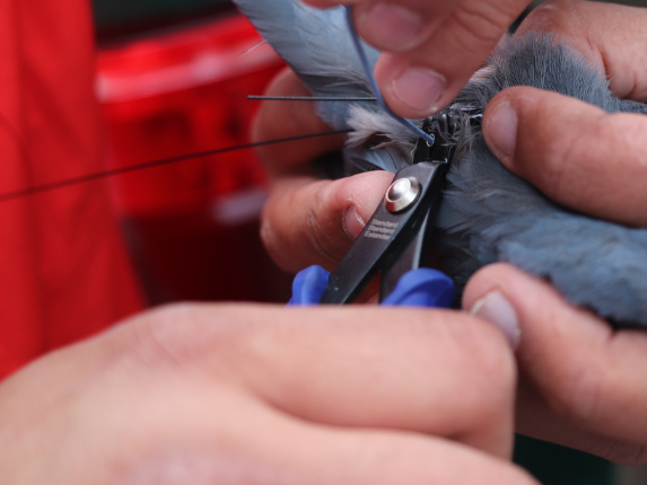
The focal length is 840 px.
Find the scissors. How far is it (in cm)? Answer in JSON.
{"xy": [395, 234], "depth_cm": 13.7}
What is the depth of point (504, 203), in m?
0.142
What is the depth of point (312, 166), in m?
0.212
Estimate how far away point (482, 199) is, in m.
0.144
